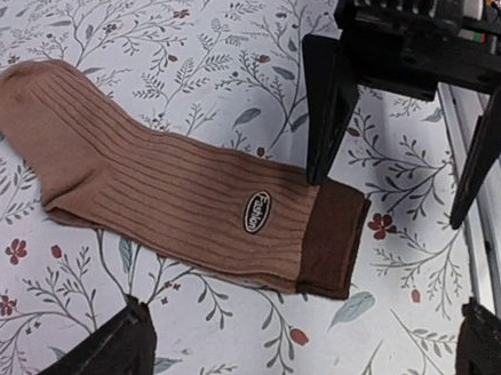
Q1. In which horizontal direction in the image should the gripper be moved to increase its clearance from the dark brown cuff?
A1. left

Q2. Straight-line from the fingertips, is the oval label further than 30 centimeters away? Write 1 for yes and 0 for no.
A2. 0

